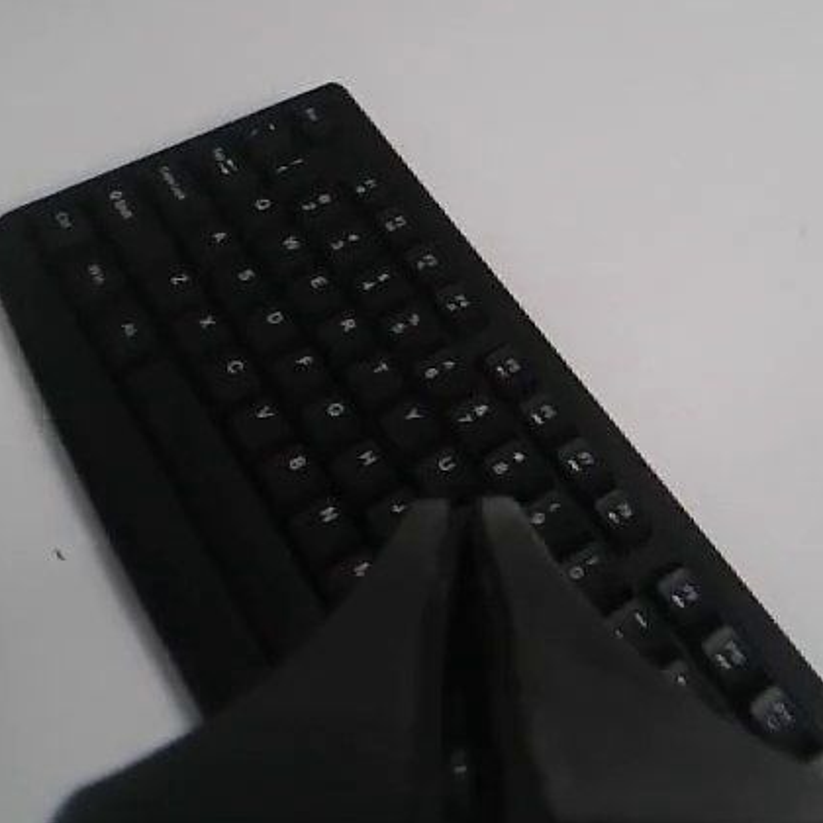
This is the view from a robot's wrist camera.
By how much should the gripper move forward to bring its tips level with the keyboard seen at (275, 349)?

roughly 0.187 m

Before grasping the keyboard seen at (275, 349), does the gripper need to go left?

yes

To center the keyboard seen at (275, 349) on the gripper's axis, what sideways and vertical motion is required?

left: 0.055 m, down: 0.034 m

